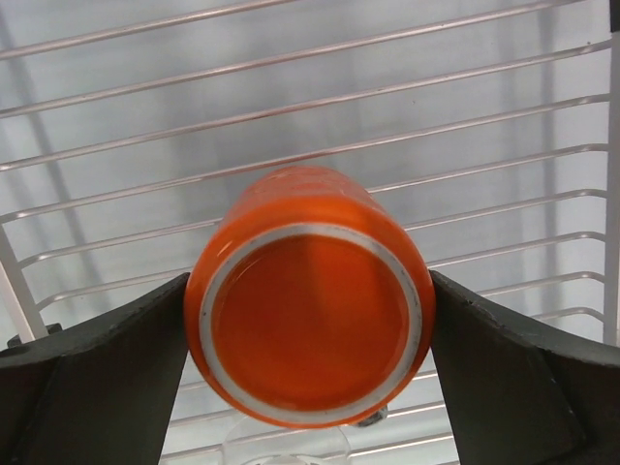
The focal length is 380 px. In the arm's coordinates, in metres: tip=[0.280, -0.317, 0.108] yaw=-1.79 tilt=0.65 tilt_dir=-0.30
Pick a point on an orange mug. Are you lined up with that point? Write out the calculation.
Orange mug: pixel (311, 294)
Spot straight below the gripper: (308, 280)
Gap right in the picture ≈ -0.001 m
Gap up in the picture ≈ 0.008 m (measured parallel to the ground, though from here the point appears below the landing spot)
Picture right, in the arm's axes = (cos(yaw), sin(yaw)) = (cos(-1.79), sin(-1.79)) = (-0.217, -0.976)
Picture up, in the arm's axes = (-sin(yaw), cos(yaw)) = (0.976, -0.217)
Move = gap right * picture right + gap up * picture up = -0.001 * (-0.217, -0.976) + 0.008 * (0.976, -0.217) = (0.008, -0.001) m
Goal = tip + move = (0.280, -0.317) + (0.008, -0.001) = (0.288, -0.318) m
Length of the move = sqrt(0.008^2 + (-0.001)^2) = 0.008 m
Lined up (within 0.02 m)? 0.008 < 0.02, so yes
